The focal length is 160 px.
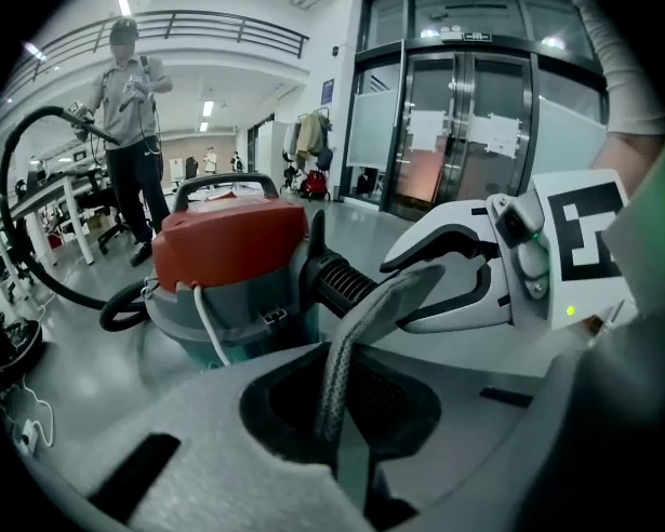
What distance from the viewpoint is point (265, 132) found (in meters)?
3.071

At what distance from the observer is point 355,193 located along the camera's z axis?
9.863 feet

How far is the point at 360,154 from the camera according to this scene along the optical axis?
2.481 metres

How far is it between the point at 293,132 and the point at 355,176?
1401mm

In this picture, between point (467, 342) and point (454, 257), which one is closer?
point (467, 342)

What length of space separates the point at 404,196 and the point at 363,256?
1682 mm

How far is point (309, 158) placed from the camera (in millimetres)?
2733

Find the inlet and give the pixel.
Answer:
(344, 287)

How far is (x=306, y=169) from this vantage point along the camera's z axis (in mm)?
2945

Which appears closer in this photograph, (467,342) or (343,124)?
(467,342)

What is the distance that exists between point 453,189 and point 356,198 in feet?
5.283

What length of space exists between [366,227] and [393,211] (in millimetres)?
1051

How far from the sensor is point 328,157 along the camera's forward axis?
7.387ft

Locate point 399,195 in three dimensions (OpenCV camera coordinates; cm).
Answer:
(100.8, -106.7, 224.0)

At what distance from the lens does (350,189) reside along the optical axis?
10.002 ft

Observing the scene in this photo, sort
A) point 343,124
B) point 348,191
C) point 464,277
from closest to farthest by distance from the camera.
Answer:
point 464,277, point 343,124, point 348,191

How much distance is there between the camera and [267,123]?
2912 mm

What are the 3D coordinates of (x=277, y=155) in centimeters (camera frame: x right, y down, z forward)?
(-126.9, -255.1, 322.4)
